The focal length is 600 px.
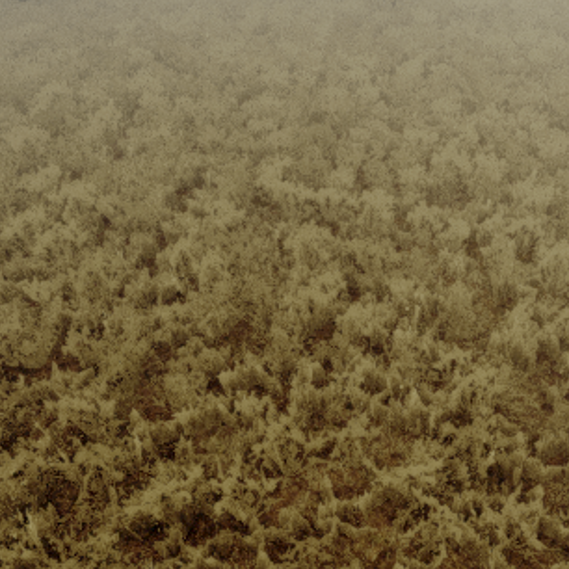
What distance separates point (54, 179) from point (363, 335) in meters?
5.44

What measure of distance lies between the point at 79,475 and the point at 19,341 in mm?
2072

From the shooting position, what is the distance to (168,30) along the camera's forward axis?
545 inches

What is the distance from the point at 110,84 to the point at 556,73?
8.87 m

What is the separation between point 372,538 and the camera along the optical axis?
4.85 m

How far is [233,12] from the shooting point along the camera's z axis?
1630 centimetres

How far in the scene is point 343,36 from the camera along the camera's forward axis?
12632 millimetres

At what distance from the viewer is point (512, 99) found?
9812 mm

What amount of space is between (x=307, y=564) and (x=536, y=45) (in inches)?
441

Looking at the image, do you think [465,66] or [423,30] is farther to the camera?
[423,30]

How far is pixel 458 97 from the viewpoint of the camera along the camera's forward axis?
33.2 feet

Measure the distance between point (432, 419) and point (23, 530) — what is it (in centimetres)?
339

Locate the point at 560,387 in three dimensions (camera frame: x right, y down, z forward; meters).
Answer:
(2.61, 0.95, 5.44)

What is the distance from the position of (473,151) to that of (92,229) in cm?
568

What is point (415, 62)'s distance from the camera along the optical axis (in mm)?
11063

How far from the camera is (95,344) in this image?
6499 millimetres

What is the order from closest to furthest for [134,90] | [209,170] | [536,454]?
1. [536,454]
2. [209,170]
3. [134,90]

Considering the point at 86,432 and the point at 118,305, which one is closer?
the point at 86,432

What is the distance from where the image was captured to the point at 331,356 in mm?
6160

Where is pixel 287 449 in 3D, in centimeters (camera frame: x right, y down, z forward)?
(5, 147, 553)

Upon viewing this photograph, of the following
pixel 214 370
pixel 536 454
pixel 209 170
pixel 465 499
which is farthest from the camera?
pixel 209 170

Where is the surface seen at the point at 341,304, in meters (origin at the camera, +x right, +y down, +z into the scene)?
(0.64, 0.19, 6.47)

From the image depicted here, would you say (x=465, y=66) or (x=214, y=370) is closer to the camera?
(x=214, y=370)
